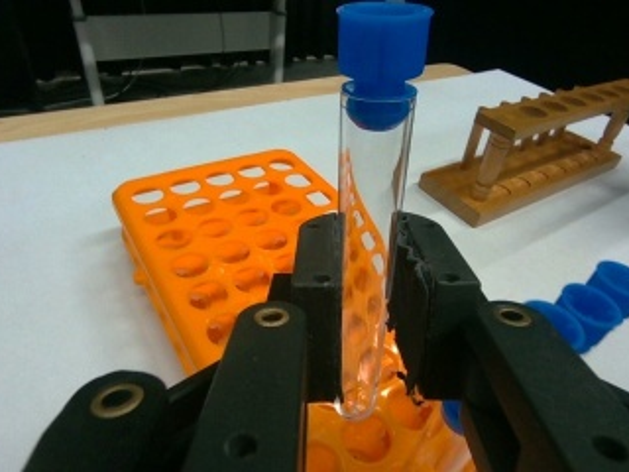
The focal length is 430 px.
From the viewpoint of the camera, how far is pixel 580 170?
41.0cm

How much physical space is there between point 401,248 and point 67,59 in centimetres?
229.4

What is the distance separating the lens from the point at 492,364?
6.4cm

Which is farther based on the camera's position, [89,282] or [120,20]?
[120,20]

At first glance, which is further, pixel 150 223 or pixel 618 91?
pixel 618 91

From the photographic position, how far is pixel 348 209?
7.9 centimetres

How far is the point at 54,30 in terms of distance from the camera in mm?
1835

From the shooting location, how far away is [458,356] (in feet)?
0.259

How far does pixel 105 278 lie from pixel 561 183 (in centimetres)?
38.9

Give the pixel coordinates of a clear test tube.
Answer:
[372, 197]

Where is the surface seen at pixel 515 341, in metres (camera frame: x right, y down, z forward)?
(0.031, 0.016, 0.064)

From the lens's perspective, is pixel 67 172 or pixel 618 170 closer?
pixel 67 172

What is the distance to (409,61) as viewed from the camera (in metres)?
0.066

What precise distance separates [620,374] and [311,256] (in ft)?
0.823

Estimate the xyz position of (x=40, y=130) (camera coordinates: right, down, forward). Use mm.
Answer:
(-271, -104, 427)

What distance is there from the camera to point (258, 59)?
2.328 meters

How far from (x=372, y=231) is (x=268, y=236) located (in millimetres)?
158

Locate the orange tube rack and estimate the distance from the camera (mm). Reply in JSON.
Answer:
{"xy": [213, 215], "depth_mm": 244}

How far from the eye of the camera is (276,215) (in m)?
0.249
